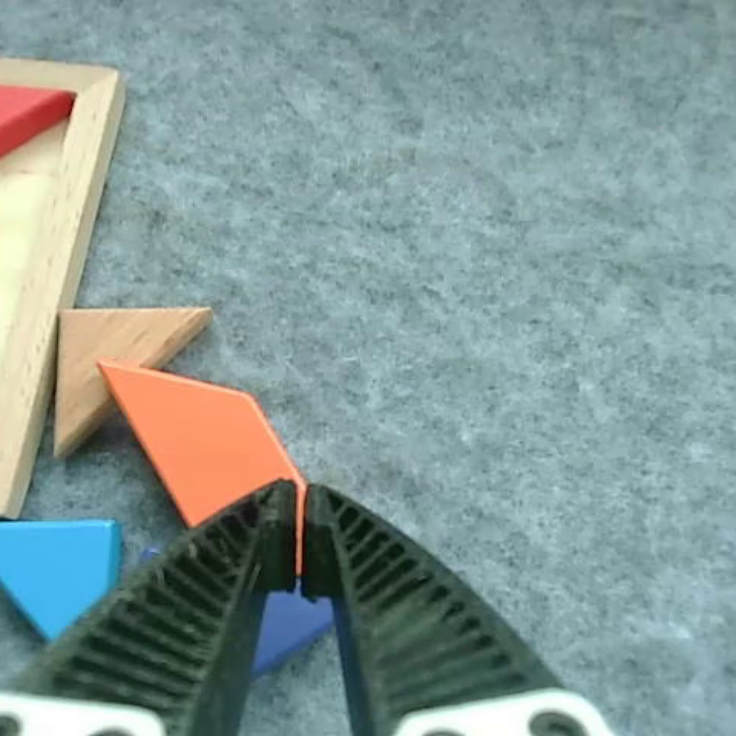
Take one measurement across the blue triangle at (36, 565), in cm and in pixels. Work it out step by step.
True size ≈ 2.1 cm
Edge pixels: (36, 522), (38, 630)
Apparent size = √((38 − 36)² + (630 − 522)²) = 108 px
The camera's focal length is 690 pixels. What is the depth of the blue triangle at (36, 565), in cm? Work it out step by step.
Distance = focal length × true size ÷ apparent size = 690 × 2.1 ÷ 108 = 13.4 cm
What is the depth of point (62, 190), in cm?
17.5
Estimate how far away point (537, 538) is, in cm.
15.8
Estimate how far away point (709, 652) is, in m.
0.151
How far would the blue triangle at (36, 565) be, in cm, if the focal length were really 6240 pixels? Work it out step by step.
Distance = focal length × true size ÷ apparent size = 6240 × 2.1 ÷ 108 = 121.3 cm
